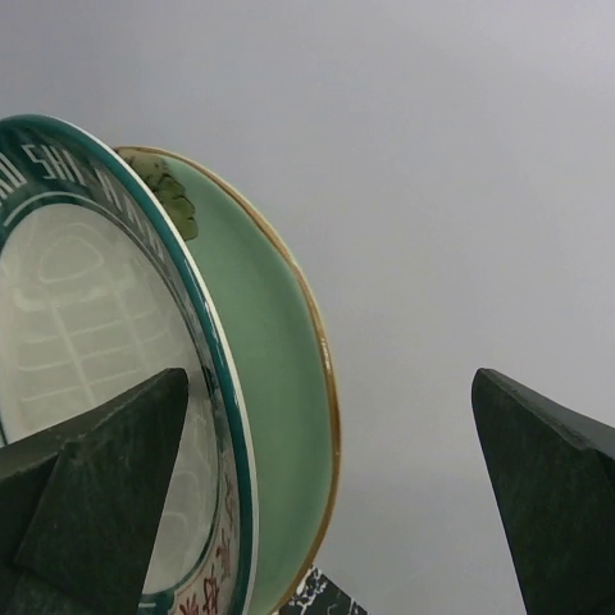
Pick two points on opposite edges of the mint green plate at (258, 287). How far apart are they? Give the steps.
Real size ≈ 13.4 cm
Edges: (199, 166), (312, 559)
Size in the image = √((312 − 199)² + (559 − 166)²) = 409 px
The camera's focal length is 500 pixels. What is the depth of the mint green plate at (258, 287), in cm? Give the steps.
Depth = focal length × real size ÷ size in the image = 500 × 13.4 ÷ 409 = 16.4 cm
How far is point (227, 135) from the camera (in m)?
0.341
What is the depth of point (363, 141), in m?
0.324
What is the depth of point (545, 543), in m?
0.099
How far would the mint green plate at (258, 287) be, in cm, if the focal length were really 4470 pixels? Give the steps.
Depth = focal length × real size ÷ size in the image = 4470 × 13.4 ÷ 409 = 146.4 cm
